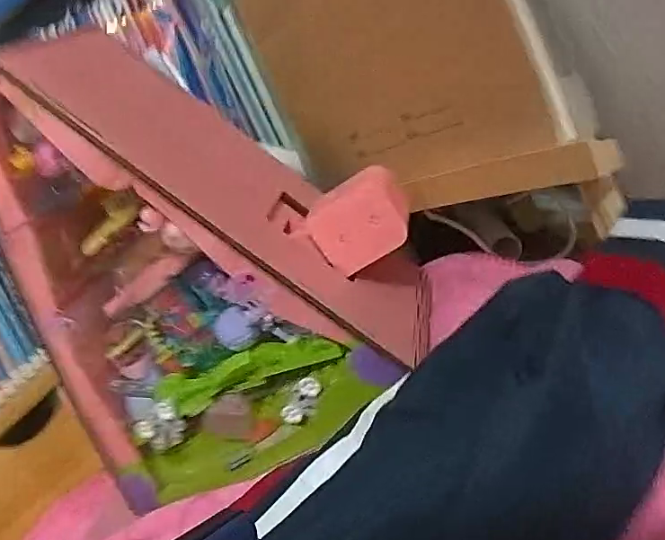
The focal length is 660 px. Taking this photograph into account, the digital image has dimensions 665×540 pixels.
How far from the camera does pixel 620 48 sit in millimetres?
259

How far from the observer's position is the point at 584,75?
274 millimetres

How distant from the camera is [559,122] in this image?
26.0 cm

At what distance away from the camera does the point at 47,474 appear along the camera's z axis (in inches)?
17.66

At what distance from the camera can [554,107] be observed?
26.1cm
